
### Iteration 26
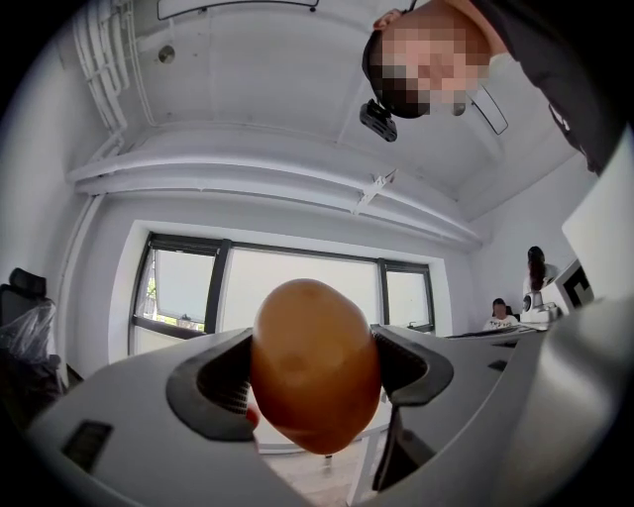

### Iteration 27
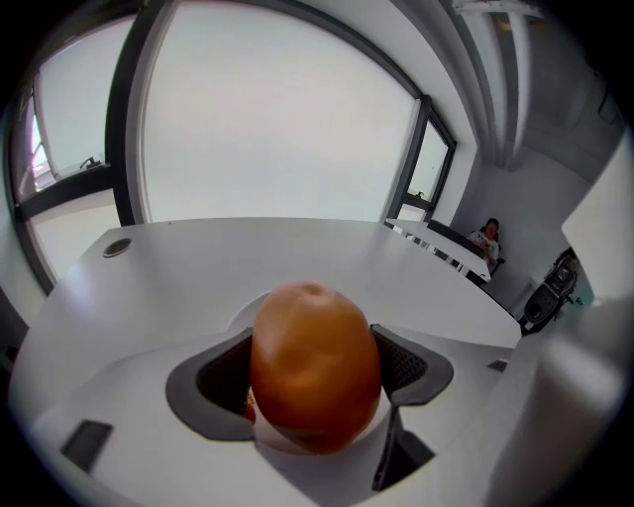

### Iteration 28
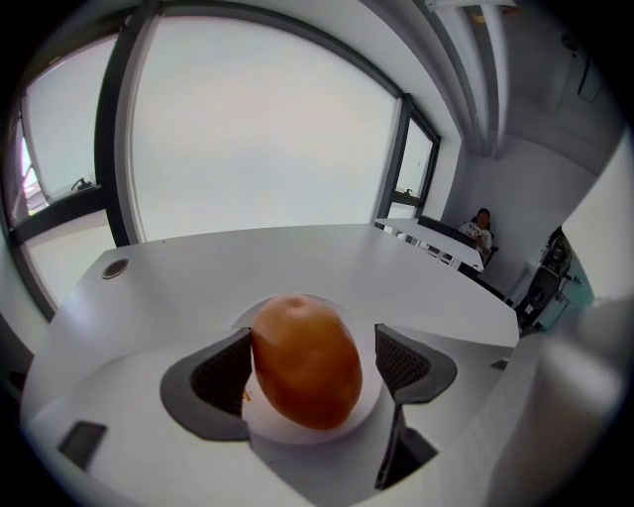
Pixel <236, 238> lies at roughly 323 millimeters from the camera.
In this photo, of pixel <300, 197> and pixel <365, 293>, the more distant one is pixel <300, 197>.
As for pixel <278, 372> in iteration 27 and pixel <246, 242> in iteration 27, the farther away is pixel <246, 242> in iteration 27.
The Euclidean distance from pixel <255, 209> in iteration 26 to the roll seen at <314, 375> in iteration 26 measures 1259 millimeters.
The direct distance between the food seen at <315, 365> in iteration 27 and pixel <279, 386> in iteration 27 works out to 22 millimeters.
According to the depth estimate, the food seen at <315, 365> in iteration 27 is 62 millimeters from the camera.
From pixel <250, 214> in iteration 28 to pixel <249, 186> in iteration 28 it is 136 millimeters.
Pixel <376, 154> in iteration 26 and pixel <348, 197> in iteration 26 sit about 1208 millimeters from each other.
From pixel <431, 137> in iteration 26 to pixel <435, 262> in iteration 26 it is 1625 millimeters.
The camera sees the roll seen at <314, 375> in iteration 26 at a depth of 57 millimeters.
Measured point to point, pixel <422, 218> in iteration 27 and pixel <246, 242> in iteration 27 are 2036 millimeters apart.
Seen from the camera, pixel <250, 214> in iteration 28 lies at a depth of 697 millimeters.
